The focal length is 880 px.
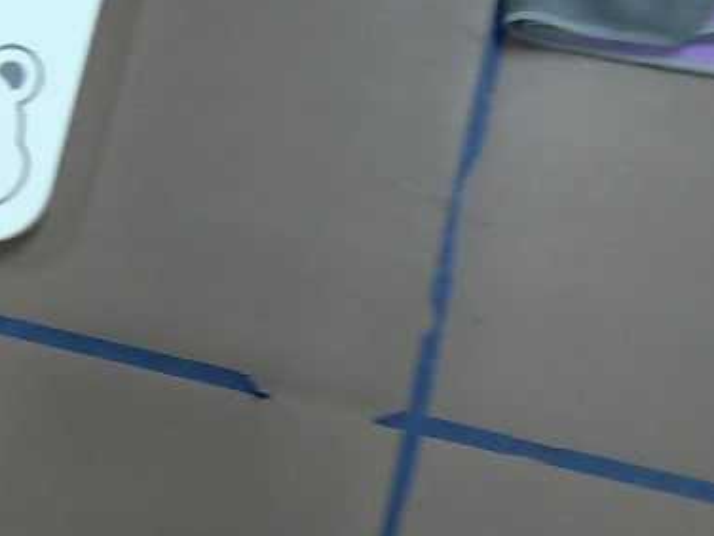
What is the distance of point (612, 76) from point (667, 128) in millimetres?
38

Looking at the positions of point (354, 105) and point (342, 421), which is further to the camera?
point (354, 105)

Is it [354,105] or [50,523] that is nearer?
[50,523]

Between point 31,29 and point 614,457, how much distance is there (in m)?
0.373

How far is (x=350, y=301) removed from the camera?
0.446 metres

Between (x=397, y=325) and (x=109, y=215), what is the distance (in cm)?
16.0

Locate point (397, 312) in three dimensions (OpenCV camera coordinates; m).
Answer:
(0.020, 0.023, 0.446)

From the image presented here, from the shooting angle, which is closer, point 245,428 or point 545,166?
point 245,428

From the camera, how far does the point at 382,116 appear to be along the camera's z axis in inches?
18.32

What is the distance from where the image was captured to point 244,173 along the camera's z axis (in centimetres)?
45.7

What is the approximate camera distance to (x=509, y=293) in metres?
0.450

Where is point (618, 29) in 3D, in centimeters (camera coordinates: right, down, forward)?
(13.0, -11.9, 46.5)

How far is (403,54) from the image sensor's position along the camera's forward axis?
18.58 inches

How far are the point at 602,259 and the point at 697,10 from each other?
133mm

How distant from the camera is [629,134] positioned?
0.467 metres

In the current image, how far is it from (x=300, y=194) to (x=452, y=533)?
0.608 feet

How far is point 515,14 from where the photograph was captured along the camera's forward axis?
464 mm

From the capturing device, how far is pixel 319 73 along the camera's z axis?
0.469 m

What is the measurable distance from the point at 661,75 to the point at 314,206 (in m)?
0.190

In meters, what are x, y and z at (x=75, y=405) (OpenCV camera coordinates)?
(-0.143, 0.070, 0.431)

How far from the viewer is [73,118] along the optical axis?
1.505 feet
